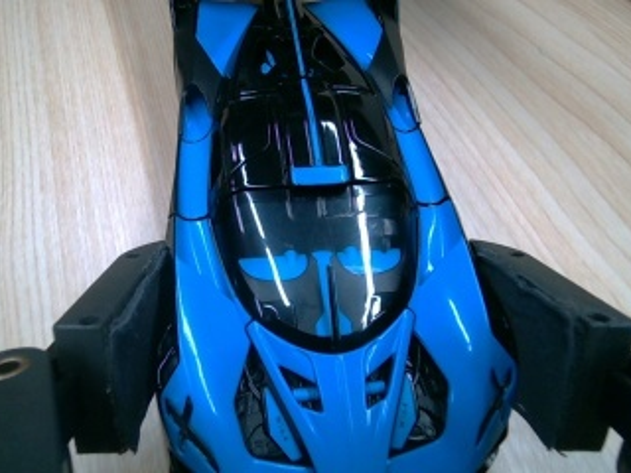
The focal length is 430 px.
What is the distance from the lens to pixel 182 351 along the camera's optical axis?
0.224 ft

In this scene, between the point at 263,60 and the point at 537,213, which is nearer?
the point at 263,60

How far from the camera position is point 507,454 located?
0.316 feet

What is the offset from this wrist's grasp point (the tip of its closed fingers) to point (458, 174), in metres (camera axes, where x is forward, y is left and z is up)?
(0.026, -0.045, 0.026)

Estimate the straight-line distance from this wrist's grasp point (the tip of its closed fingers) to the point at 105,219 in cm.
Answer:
6.2

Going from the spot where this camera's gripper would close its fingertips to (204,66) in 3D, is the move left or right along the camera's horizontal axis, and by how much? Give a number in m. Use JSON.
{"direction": "left", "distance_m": 0.023}

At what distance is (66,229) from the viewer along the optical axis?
117mm

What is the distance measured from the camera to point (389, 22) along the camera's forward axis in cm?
9.7

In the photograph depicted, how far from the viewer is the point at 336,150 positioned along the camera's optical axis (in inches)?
3.17

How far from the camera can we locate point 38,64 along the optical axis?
0.481ft

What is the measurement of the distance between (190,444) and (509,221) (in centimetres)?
10.8

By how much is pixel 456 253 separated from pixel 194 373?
50 millimetres

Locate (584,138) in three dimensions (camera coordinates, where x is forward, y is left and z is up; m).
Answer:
(0.150, -0.089, 0.033)

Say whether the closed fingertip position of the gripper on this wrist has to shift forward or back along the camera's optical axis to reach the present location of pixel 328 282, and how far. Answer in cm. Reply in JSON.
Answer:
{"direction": "back", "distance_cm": 3.9}

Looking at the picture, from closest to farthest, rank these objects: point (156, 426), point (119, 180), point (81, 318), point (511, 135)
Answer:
1. point (81, 318)
2. point (156, 426)
3. point (119, 180)
4. point (511, 135)

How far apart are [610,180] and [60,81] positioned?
0.611 ft

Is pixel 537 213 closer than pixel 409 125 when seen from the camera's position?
No

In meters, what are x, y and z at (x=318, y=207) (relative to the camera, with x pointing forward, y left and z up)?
(0.077, 0.000, 0.005)

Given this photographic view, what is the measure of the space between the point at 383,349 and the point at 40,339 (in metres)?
0.087

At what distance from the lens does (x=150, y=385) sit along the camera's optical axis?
7.2 centimetres

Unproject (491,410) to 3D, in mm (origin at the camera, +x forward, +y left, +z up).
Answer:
(71, -28, -28)

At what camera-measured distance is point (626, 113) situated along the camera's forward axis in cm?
15.7

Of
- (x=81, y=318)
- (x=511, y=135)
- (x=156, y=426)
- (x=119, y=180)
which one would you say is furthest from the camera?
(x=511, y=135)

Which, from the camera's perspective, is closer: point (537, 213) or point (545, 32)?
point (537, 213)

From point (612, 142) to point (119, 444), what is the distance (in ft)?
0.548

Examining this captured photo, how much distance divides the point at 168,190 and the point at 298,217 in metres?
0.065

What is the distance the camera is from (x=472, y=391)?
71mm
